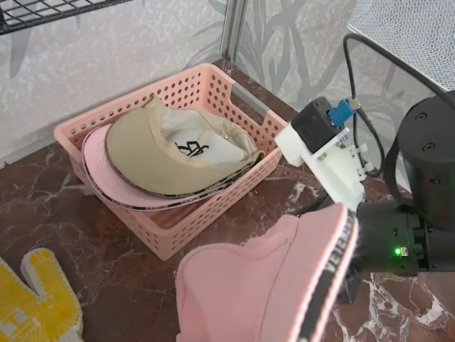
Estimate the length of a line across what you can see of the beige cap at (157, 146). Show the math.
Real span ≈ 18.1 cm
Endpoints: (107, 132), (245, 171)
Span in pixels = √((245 − 107)² + (171 − 132)²) = 143 px
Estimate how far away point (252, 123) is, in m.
0.597
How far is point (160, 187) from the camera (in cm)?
40.4
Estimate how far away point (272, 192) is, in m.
0.582
